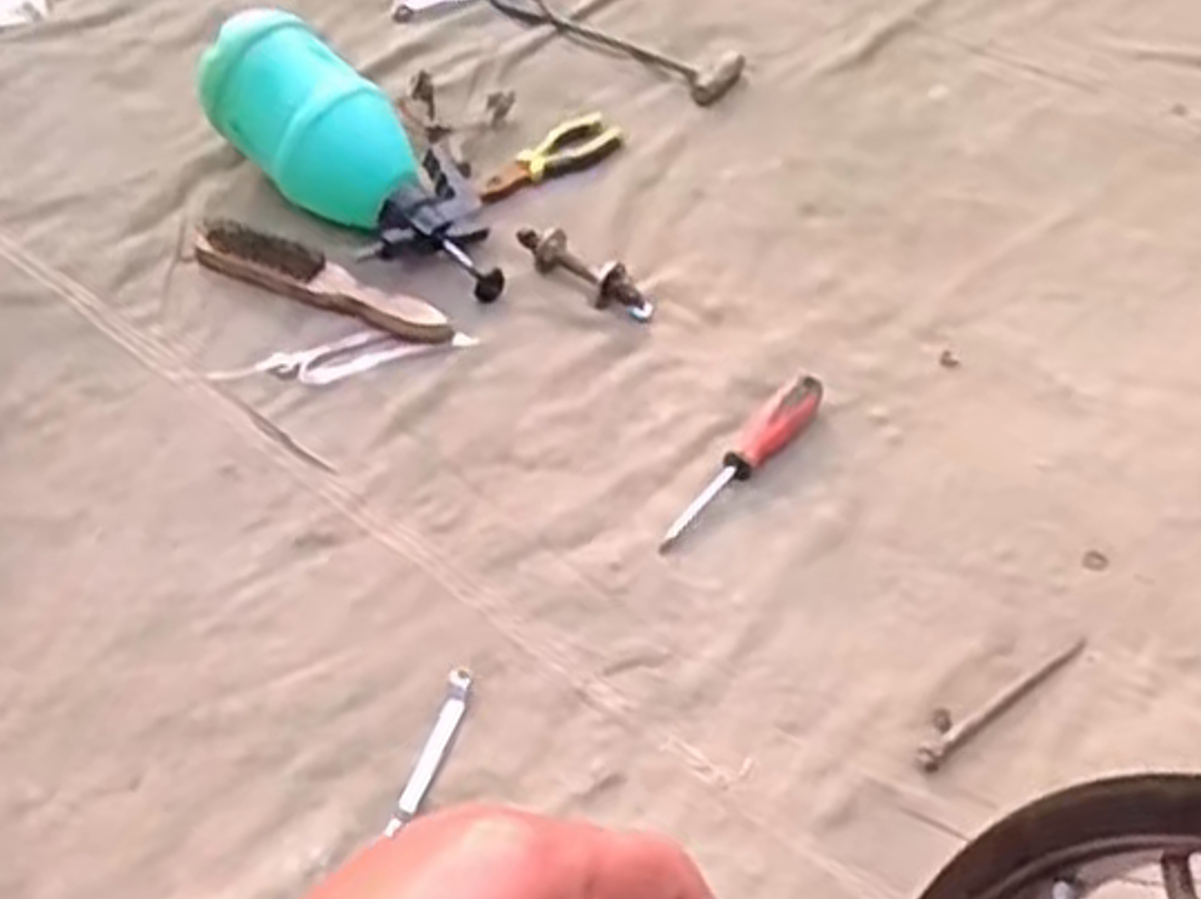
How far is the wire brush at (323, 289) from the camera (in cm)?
128.3
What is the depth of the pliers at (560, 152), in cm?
138.5
